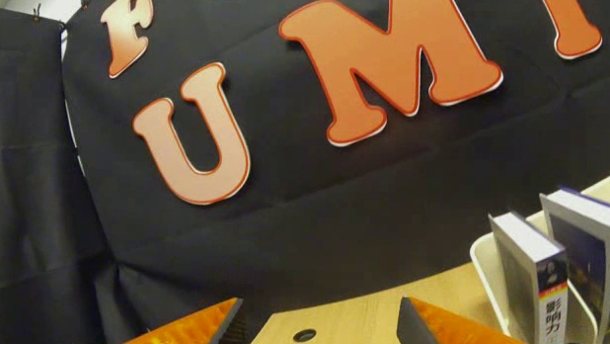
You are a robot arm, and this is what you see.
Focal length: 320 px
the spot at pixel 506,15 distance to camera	48 centimetres
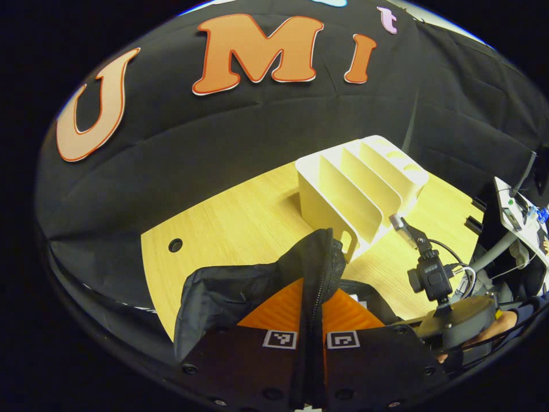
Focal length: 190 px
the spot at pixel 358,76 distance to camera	49 centimetres
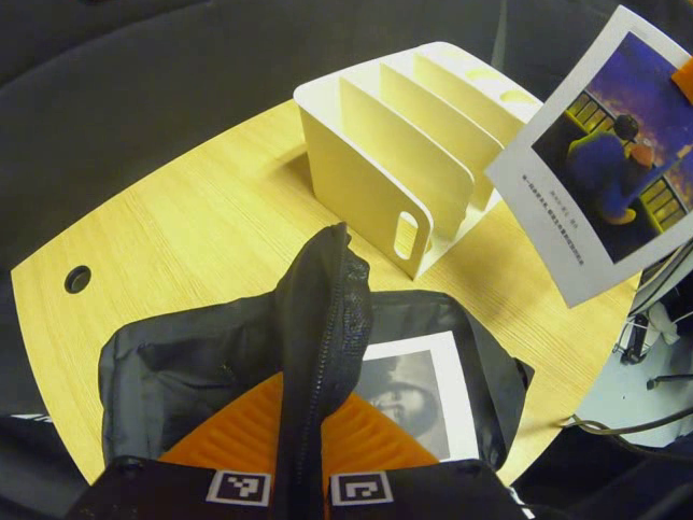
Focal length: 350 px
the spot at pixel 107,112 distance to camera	39 centimetres
